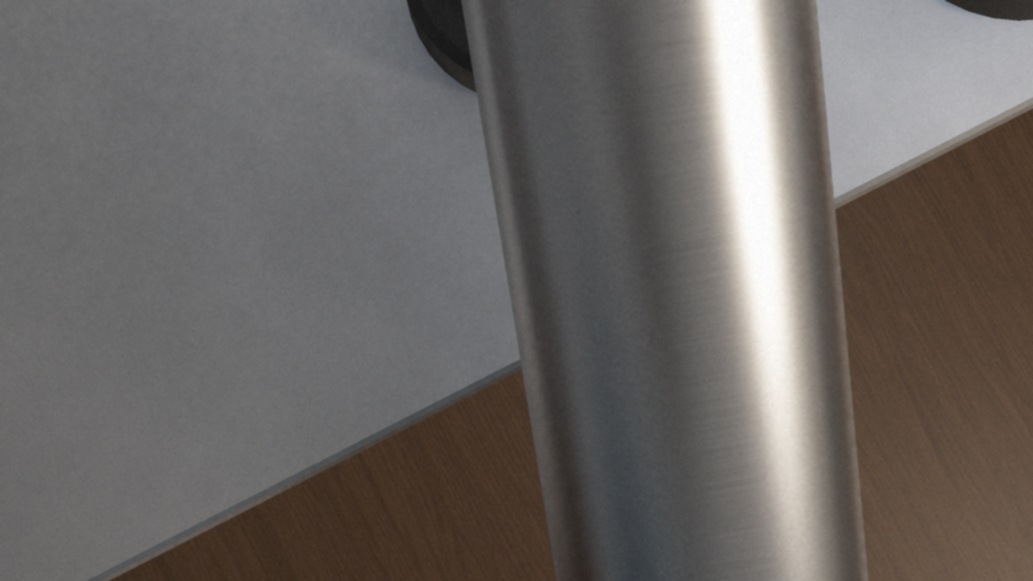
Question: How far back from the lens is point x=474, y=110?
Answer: 54.0cm.

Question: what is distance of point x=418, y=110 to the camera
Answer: 54.0cm.

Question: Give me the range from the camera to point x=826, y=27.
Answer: 54.3cm.

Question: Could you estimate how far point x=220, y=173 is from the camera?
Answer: 53.8cm.

